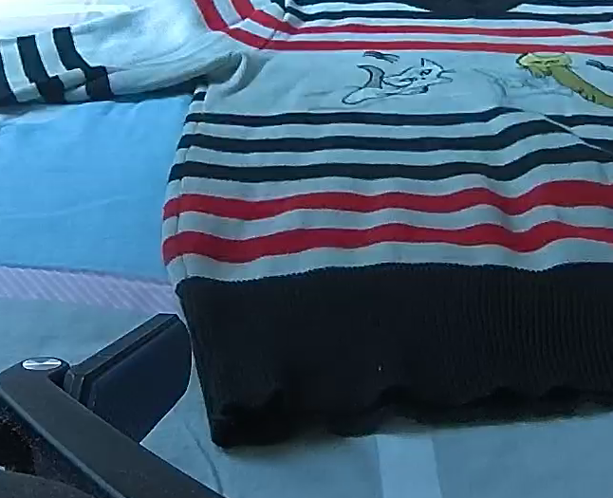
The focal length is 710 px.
Depth to the surface at x=561, y=315, please.
Answer:
32.2 centimeters.
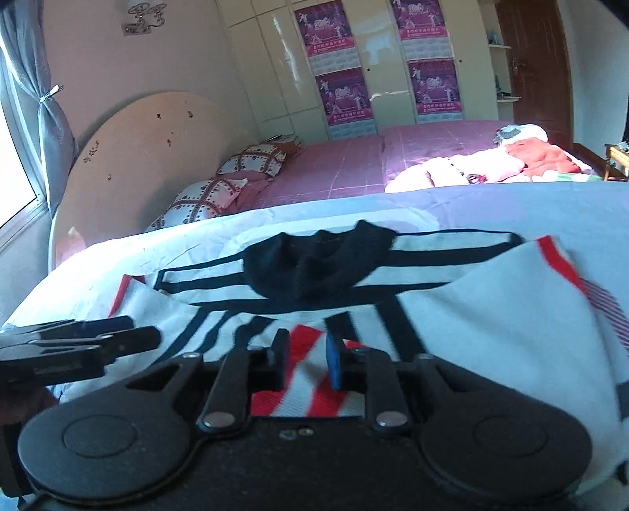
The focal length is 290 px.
Depth to the surface at x=200, y=164, please.
Answer:
155.3 centimeters.
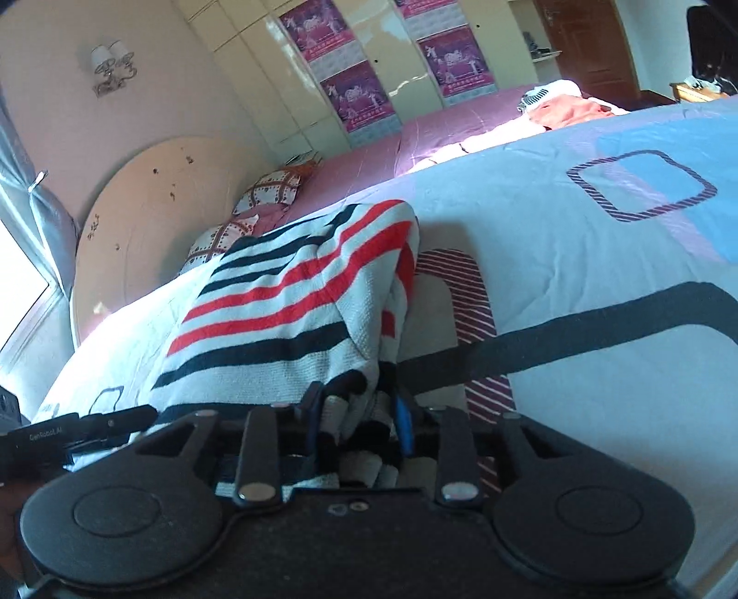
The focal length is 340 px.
Depth to the surface at x=514, y=85, please.
Answer:
184.2 centimeters.
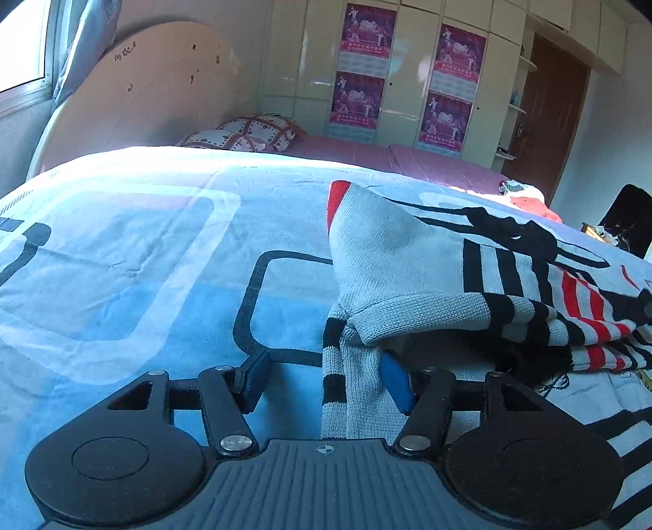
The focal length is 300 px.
Depth to the surface at x=363, y=301, please.
Answer:
16.9 centimeters.
